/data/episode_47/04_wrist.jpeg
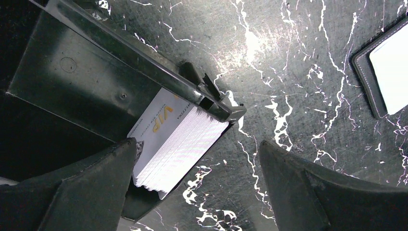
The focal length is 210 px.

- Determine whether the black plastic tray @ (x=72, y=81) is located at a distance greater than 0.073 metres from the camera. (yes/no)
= yes
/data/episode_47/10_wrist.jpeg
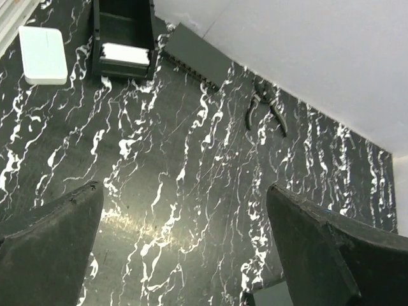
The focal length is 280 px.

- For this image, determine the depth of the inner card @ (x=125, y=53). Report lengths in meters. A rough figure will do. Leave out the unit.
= 0.52
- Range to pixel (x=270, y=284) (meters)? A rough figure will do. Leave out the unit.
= 0.59
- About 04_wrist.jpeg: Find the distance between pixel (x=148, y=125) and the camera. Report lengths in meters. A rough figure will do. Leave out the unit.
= 0.18
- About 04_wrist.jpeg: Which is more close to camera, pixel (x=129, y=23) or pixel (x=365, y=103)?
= pixel (x=129, y=23)
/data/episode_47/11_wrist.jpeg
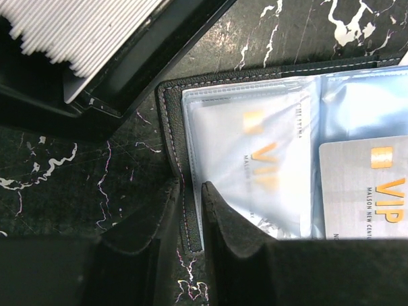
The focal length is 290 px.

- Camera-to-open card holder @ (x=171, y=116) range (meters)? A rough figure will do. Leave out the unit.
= 0.14
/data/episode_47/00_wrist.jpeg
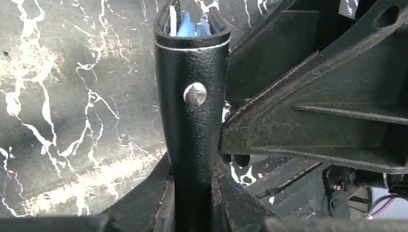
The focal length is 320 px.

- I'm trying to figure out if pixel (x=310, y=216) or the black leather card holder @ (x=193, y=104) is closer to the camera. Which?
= black leather card holder @ (x=193, y=104)
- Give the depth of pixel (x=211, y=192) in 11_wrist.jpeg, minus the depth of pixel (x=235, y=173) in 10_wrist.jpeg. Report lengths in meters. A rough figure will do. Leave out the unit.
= -0.51
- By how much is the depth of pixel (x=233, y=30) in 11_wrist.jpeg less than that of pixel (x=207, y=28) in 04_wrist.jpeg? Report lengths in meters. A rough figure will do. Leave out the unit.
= 0.04
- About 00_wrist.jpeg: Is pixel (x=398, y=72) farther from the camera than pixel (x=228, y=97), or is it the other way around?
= pixel (x=228, y=97)
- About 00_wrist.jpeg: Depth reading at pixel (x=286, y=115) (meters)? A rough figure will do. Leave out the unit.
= 0.14
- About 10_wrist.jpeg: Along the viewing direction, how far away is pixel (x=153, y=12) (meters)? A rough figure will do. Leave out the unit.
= 0.55
